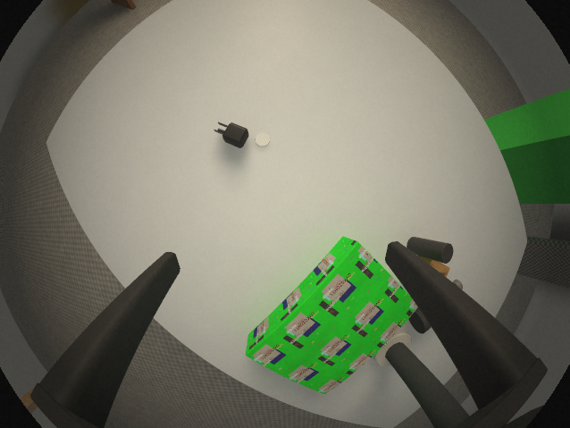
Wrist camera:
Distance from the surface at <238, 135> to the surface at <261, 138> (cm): 4
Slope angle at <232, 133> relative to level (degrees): 1
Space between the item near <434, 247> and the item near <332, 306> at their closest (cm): 7
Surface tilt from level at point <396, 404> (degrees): 0
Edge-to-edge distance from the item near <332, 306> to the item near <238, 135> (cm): 20
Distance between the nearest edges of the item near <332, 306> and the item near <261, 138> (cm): 18
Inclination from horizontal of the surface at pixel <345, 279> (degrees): 0
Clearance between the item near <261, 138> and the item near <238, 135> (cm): 1
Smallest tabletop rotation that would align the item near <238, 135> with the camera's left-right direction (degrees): 25
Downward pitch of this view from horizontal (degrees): 85
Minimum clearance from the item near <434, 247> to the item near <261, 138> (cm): 29
